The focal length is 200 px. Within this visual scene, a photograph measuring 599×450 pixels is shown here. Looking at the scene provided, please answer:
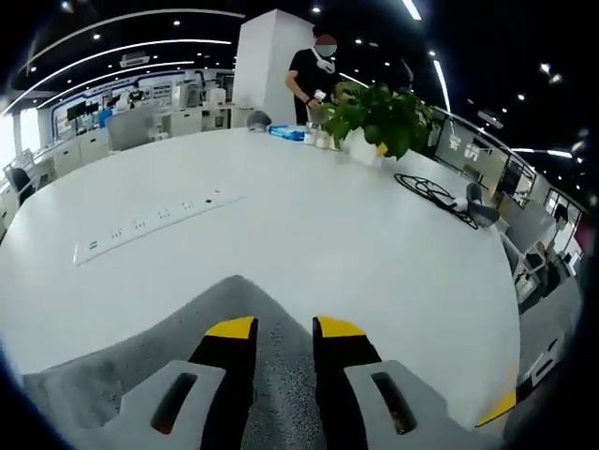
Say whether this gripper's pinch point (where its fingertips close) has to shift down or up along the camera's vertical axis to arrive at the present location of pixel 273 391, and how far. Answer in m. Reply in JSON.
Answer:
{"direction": "down", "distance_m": 0.073}

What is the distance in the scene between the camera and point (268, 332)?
15.3cm

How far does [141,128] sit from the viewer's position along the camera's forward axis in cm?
148.2

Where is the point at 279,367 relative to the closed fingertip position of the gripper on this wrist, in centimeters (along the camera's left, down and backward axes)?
(0.9, 6.0, -0.4)

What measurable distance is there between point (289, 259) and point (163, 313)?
0.153 metres

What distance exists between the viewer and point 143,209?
0.860ft

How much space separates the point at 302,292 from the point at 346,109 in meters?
0.513

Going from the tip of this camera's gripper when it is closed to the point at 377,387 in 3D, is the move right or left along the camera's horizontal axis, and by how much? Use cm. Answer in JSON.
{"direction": "right", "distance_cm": 2.9}

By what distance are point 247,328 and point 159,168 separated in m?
0.476

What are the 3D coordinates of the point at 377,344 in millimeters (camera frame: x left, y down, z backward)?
(-80, 110, -151)

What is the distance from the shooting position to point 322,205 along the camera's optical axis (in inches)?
13.35

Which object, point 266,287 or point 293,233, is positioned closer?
point 266,287

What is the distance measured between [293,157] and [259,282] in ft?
1.398

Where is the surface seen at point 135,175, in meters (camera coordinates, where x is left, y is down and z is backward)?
(0.386, -0.126, -0.355)

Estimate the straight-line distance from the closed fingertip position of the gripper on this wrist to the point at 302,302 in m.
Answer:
0.065

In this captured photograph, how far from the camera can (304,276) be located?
21.2cm

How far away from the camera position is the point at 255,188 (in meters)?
0.356

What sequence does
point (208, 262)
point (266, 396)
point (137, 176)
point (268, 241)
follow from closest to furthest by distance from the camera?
1. point (266, 396)
2. point (208, 262)
3. point (268, 241)
4. point (137, 176)

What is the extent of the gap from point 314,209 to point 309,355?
0.231 m

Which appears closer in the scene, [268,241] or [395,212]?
[268,241]

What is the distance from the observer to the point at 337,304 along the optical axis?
0.613 ft

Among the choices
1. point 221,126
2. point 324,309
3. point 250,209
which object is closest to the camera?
point 324,309

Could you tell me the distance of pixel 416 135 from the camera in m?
0.447

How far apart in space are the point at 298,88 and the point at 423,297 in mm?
1379

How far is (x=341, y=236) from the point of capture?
0.277 metres

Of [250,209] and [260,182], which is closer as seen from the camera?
[250,209]

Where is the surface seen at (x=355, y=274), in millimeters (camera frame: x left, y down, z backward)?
(-73, 55, -223)
